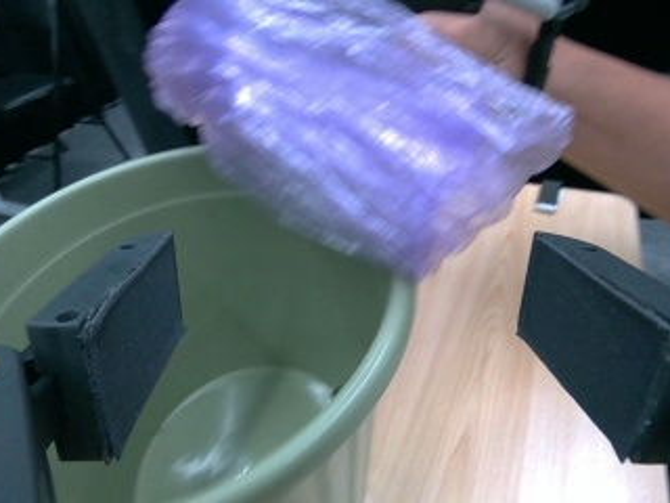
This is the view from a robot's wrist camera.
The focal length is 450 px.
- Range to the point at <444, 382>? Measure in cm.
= 36
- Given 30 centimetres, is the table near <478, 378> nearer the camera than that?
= No.
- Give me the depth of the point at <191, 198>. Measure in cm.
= 25
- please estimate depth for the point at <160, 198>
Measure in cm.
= 25
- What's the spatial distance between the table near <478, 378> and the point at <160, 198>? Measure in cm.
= 27
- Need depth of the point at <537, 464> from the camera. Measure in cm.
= 31
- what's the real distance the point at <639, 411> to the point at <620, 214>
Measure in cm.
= 50
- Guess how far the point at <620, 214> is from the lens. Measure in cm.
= 50
